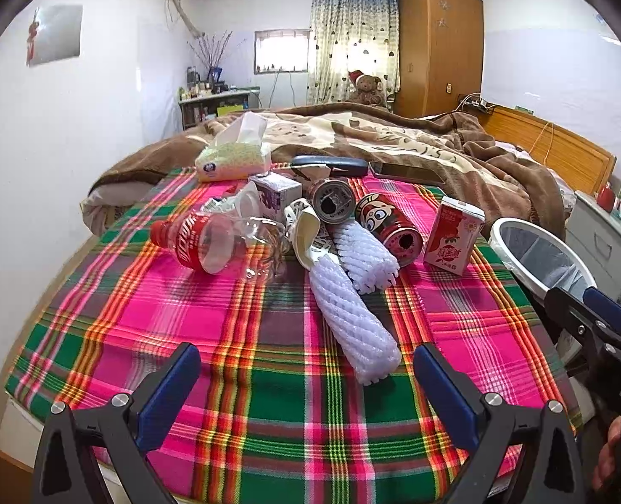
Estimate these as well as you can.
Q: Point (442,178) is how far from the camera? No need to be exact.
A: 27 inches.
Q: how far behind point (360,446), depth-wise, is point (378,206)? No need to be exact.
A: 6 inches.
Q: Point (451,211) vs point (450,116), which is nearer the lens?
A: Point (451,211).
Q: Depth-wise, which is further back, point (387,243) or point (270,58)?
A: Point (270,58).
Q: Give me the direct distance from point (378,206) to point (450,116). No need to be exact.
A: 66 inches.
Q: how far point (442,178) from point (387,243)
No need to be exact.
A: 23 inches.
